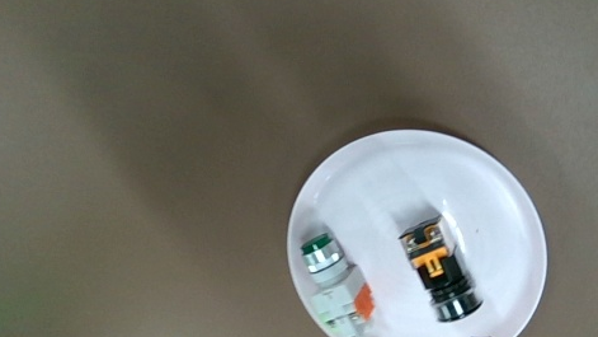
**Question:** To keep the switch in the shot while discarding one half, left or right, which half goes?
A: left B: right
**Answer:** A

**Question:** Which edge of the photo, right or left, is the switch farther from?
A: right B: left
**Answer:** B

